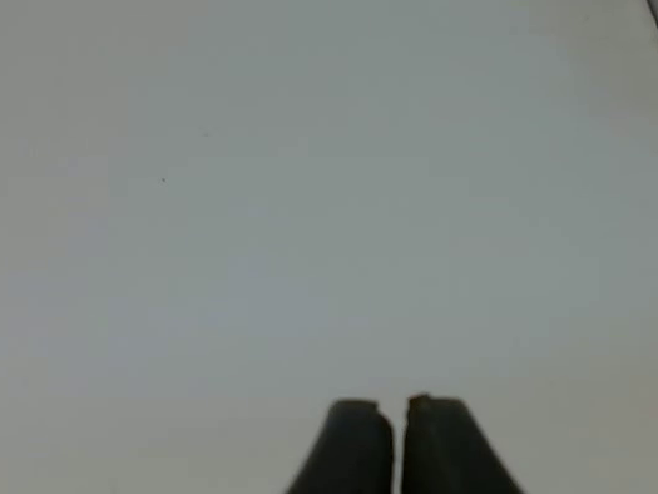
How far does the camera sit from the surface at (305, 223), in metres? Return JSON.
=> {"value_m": 0.404}
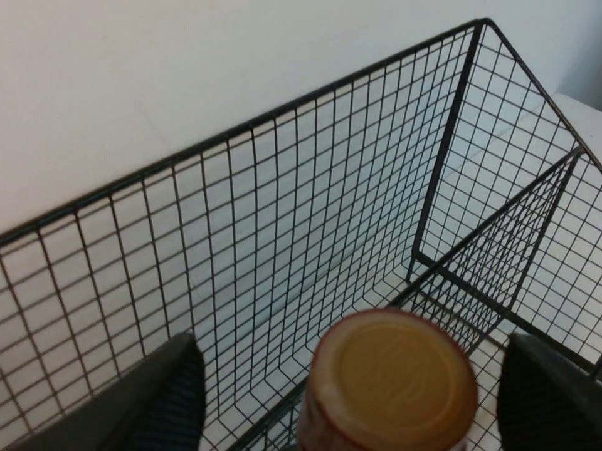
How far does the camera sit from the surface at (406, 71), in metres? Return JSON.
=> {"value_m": 0.419}
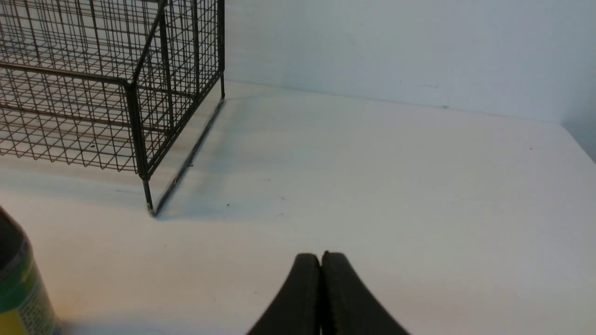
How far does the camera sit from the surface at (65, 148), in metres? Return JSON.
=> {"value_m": 0.386}
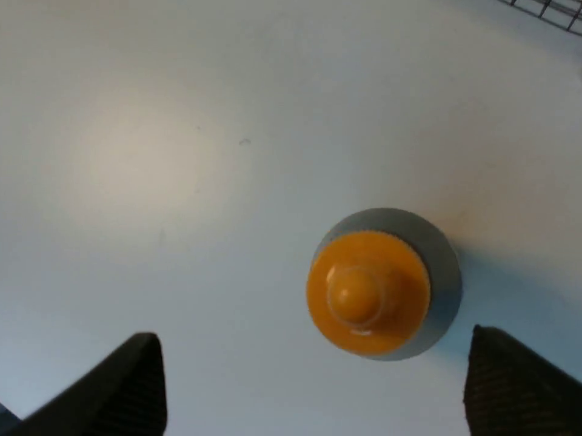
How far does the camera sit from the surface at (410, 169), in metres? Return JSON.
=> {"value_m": 0.289}
